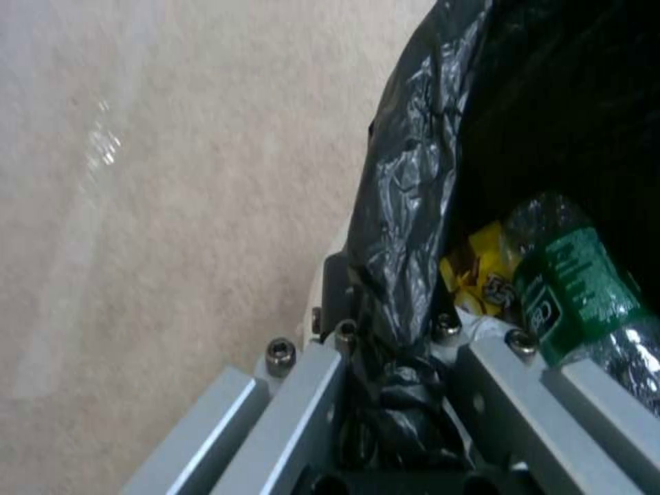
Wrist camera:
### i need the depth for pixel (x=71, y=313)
about 39.8 centimetres

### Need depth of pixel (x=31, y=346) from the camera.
about 38.4 centimetres

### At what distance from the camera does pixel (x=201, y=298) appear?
about 41.3 centimetres

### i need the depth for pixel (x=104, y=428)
about 36.4 centimetres

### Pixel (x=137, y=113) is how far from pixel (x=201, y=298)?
about 24.4 centimetres

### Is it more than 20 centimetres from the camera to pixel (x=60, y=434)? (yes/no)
yes

